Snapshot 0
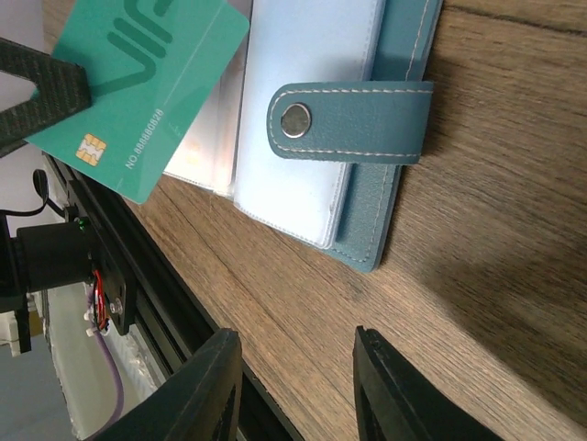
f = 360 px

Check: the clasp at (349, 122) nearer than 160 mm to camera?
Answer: Yes.
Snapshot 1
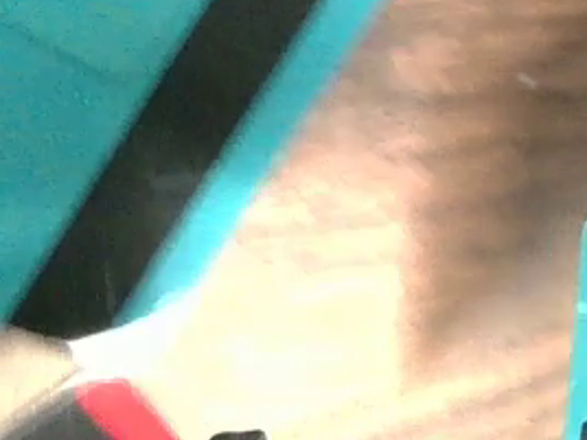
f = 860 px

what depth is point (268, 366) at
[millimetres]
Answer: 127 mm.
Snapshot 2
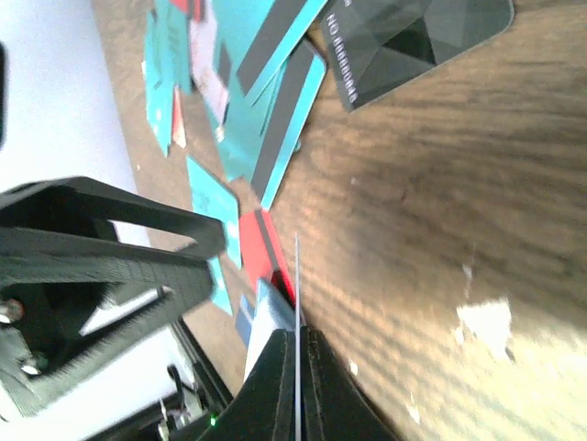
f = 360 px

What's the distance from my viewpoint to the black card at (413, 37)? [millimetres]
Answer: 90 mm.
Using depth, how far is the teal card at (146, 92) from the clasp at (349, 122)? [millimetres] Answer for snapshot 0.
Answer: 82 mm.
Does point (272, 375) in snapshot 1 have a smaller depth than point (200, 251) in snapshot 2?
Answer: Yes.
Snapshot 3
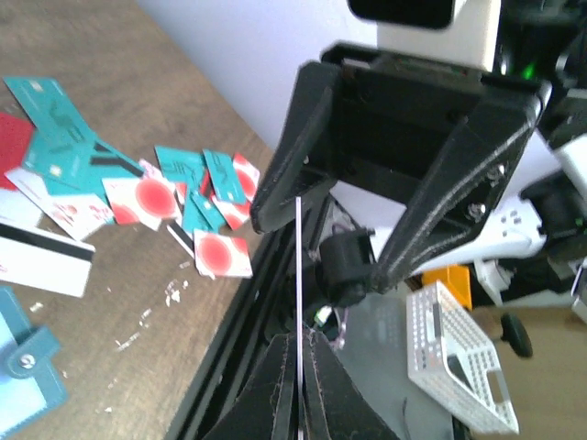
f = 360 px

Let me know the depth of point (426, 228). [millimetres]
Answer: 120 mm.
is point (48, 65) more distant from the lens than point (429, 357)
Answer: No.
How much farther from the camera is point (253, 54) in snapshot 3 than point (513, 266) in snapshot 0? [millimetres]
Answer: 562 mm.
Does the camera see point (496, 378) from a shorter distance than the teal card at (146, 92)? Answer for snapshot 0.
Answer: Yes.
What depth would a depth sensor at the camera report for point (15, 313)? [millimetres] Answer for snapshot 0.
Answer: 1093 mm.
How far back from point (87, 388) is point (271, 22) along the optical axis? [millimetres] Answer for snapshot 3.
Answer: 322 mm.
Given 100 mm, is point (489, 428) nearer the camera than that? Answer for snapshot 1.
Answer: No.
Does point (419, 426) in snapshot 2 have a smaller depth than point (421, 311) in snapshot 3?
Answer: Yes.
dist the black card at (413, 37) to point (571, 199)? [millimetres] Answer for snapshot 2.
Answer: 53 mm.
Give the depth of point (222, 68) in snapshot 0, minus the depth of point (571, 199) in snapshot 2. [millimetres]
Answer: 62 mm.
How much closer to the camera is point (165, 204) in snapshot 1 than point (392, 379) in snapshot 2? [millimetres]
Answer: 31 mm.
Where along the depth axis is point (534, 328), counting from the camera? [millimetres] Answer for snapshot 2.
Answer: 86 mm.
